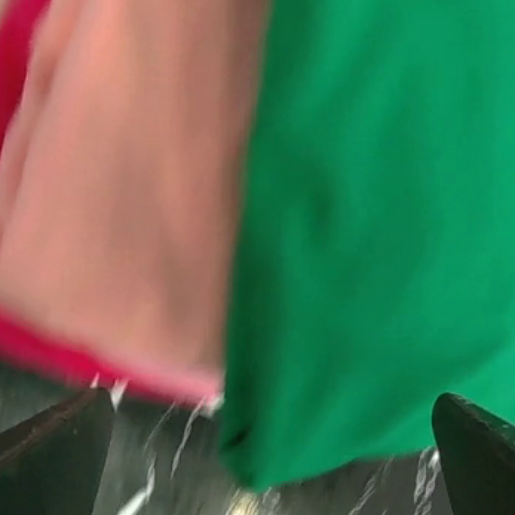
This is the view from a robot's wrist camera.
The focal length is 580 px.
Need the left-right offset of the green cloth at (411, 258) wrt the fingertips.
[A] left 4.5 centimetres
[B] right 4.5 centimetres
B
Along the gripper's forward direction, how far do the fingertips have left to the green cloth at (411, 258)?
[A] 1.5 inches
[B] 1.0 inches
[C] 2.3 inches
C
